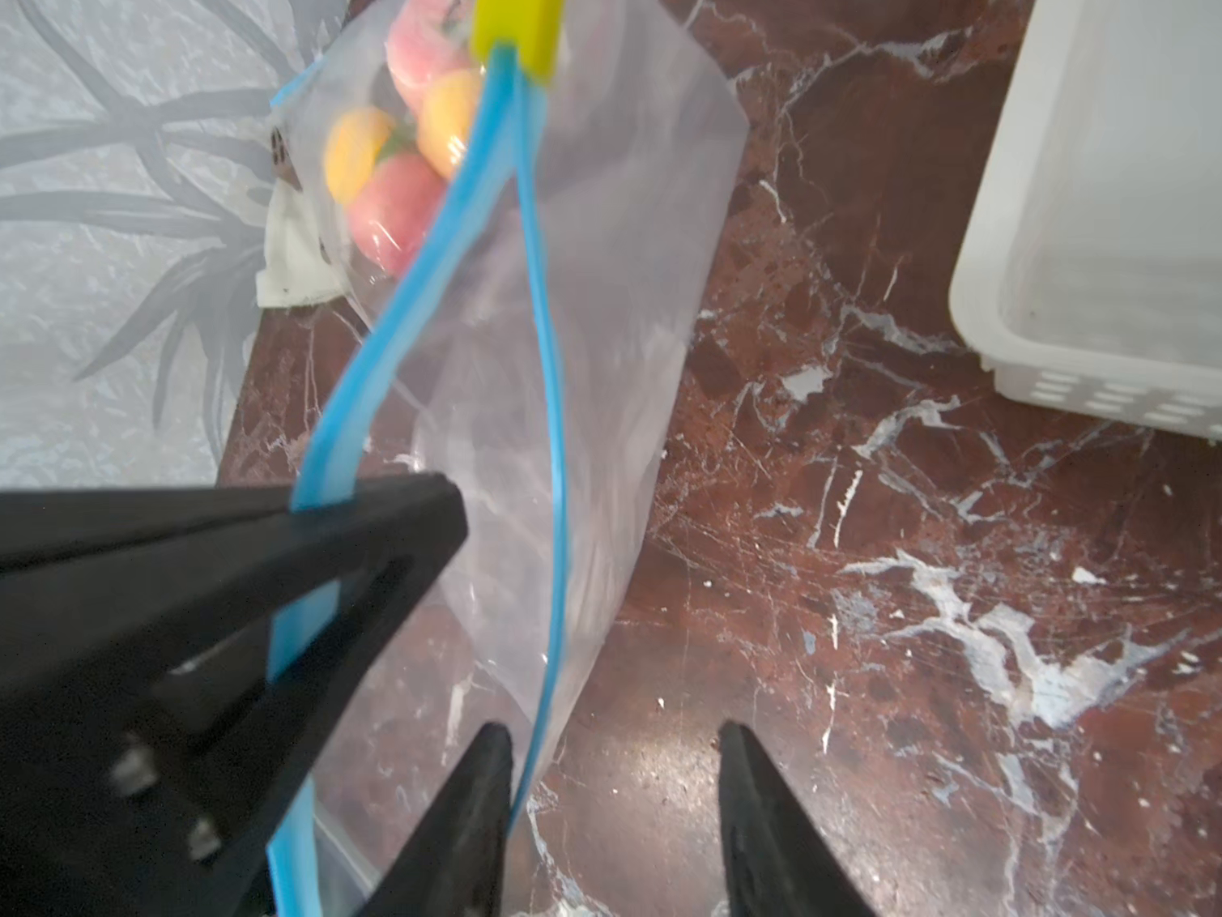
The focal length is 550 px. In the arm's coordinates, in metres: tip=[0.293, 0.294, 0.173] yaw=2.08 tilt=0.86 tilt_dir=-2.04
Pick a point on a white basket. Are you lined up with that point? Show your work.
White basket: at (1181, 277)
Spot straight below the gripper: (824, 642)
Error right in the picture: about 0.126 m
Error up in the picture: about 0.121 m
Picture right, in the arm's axes = (cos(yaw), sin(yaw)) = (cos(2.08), sin(2.08)) = (-0.487, 0.873)
Picture up, in the arm's axes = (-sin(yaw), cos(yaw)) = (-0.873, -0.487)
Move = error right * picture right + error up * picture up = 0.126 * (-0.487, 0.873) + 0.121 * (-0.873, -0.487) = (-0.167, 0.051) m
Goal = tip + move = (0.293, 0.294) + (-0.167, 0.051) = (0.126, 0.345) m
Distance to move = sqrt((-0.167)^2 + 0.051^2) = 0.175 m
Lined up (within 0.02 m)? 0.175 >= 0.02, so no
